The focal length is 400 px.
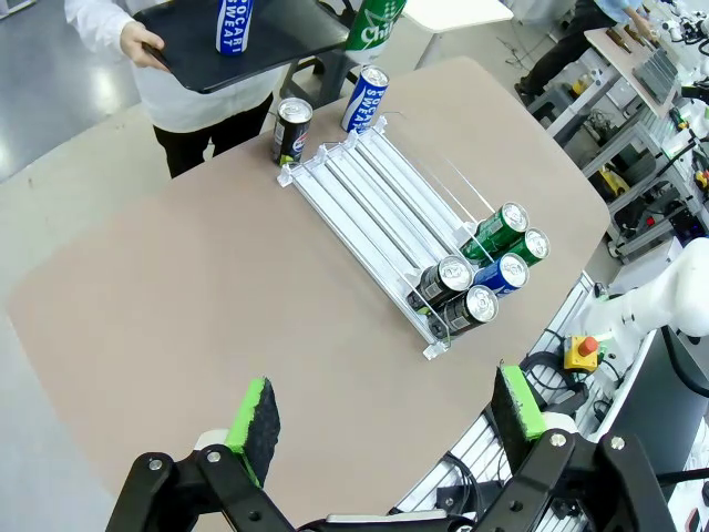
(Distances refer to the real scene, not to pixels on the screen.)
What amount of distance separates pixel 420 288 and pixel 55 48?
248.9 centimetres

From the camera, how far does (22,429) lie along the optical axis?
1000 mm

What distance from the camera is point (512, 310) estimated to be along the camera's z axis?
688mm

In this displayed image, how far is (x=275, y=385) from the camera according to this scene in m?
0.526

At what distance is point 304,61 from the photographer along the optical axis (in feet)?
6.071

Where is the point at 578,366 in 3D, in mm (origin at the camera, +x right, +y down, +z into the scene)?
(512, 217, 797)

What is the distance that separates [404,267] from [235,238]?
0.886ft

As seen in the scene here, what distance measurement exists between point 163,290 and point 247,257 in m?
0.134

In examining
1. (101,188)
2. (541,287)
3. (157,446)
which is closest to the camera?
(157,446)

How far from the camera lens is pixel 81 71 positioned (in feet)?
5.251

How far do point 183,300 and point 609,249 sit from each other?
8.348ft

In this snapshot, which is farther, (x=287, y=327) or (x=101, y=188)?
(x=101, y=188)

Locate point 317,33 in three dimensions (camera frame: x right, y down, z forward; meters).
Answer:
(-0.064, -0.418, 0.622)

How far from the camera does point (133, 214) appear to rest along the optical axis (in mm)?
547

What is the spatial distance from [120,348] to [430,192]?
57.7 centimetres

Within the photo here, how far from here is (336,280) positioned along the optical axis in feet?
1.994

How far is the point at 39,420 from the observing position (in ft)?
3.403

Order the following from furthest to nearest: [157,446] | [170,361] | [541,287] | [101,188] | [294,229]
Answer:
[101,188] > [541,287] > [294,229] > [170,361] > [157,446]

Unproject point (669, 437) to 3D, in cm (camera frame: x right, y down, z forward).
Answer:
(87.5, 46.1, 79.1)

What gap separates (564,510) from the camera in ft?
2.285

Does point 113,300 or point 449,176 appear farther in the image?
point 449,176

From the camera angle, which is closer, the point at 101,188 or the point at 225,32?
the point at 225,32

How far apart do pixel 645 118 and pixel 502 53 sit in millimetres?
1400
